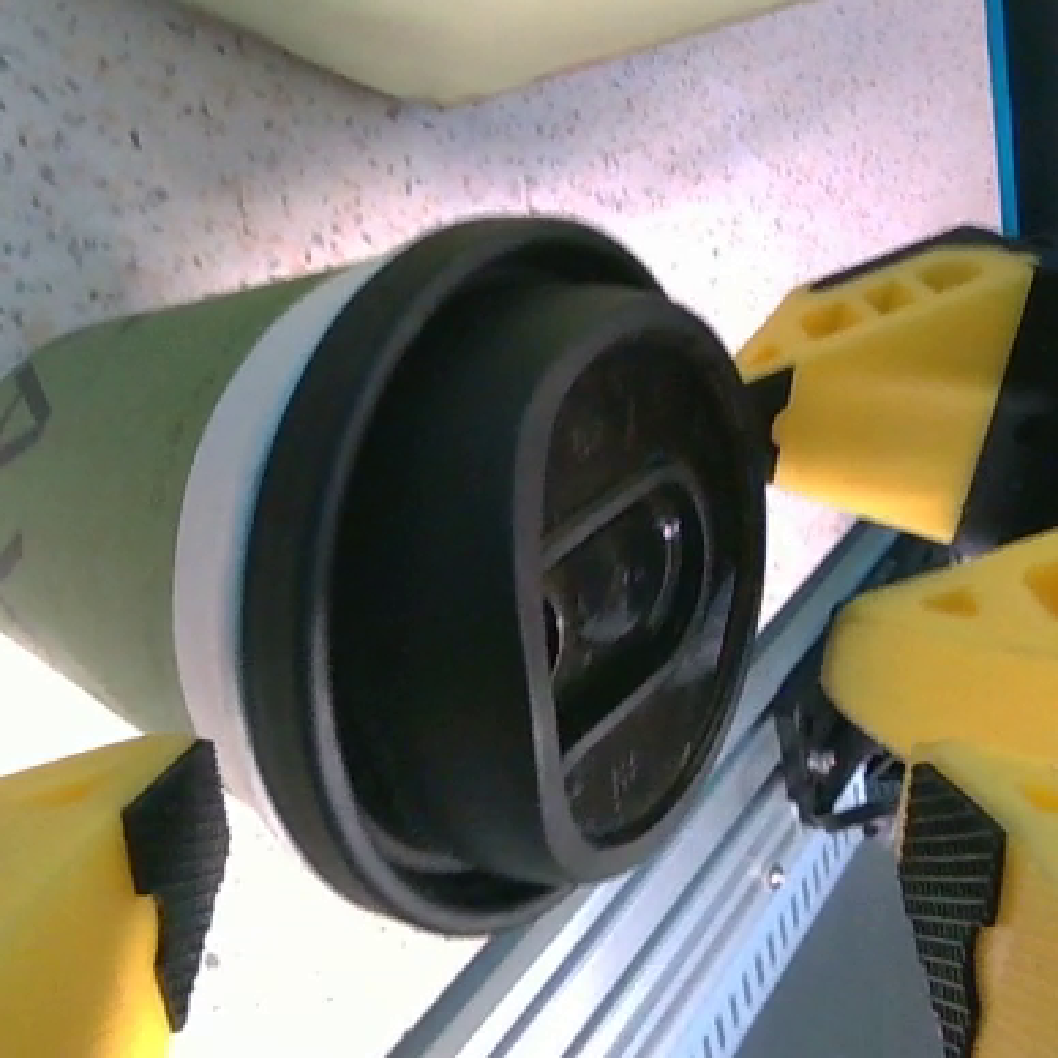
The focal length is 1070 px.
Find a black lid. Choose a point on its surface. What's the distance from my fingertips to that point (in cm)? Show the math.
Where the fingertips would meet: at (554, 792), depth ≈ 9.3 cm
Black lid: at (500, 587), depth ≈ 10.2 cm
Ahead = object depth − fingertip depth = 10.2 − 9.3 = 0.9 cm
Right of the fingertips ≈ -0.5 cm
Down from the fingertips ≈ -1.6 cm
Total distance = √(ahead² + right² + down²) = √(0.9² + (-0.5)² + (-1.6)²) = 1.9 cm
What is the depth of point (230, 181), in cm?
22.9
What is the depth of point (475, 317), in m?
0.118
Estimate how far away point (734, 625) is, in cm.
15.0
